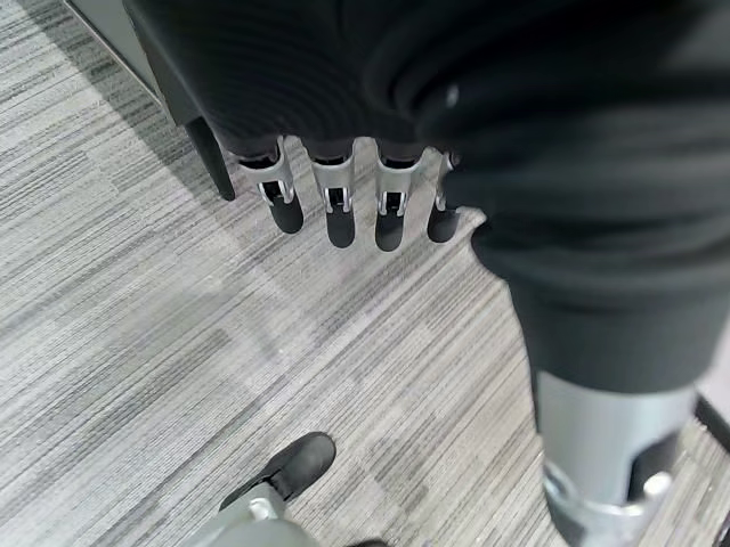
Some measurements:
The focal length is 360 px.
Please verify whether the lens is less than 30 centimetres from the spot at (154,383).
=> no
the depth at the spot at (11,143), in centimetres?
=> 59.4 centimetres, roughly.
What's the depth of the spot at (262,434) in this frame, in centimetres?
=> Roughly 57.1 centimetres.
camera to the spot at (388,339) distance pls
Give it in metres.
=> It's 0.660 metres away.
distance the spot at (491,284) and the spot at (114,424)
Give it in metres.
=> It comes to 0.699 metres.
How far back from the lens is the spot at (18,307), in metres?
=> It's about 0.535 metres away.
